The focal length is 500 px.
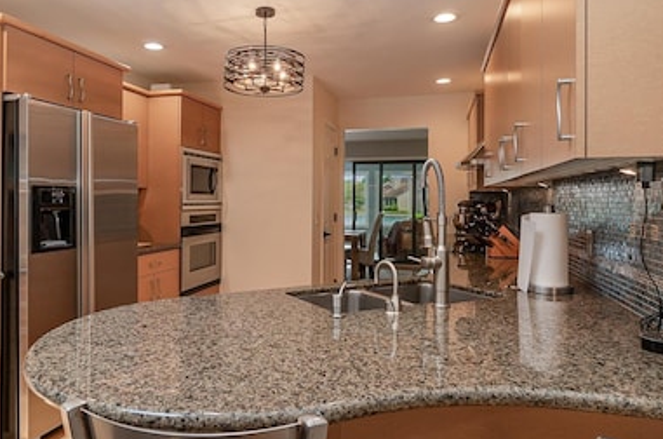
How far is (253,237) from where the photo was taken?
192 inches

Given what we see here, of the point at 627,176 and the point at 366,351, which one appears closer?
the point at 366,351

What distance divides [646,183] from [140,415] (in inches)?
58.4

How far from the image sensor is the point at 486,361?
1166mm

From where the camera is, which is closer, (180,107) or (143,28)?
(143,28)

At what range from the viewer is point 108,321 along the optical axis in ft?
4.78

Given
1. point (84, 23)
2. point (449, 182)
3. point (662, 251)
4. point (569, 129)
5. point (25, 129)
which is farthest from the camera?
point (449, 182)

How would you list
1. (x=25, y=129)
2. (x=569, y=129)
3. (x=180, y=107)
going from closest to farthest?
(x=569, y=129) → (x=25, y=129) → (x=180, y=107)

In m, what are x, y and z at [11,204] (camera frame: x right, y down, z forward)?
(-1.61, -0.08, 2.40)

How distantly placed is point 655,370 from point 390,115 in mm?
4845

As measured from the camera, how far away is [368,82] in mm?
5015

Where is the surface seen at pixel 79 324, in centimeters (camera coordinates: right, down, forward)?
(-73, 30, 141)

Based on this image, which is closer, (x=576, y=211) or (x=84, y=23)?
(x=576, y=211)

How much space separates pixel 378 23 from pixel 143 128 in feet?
7.03

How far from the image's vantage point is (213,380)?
995 millimetres

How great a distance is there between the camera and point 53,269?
257 cm

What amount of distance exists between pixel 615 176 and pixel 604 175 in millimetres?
102

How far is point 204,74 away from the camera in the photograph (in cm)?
464

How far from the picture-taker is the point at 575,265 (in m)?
2.42

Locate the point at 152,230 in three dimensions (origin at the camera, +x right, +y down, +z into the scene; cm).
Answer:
(-153, 9, 414)

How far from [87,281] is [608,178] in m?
2.62

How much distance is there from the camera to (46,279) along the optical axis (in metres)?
2.53

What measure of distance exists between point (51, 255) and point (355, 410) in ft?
7.38
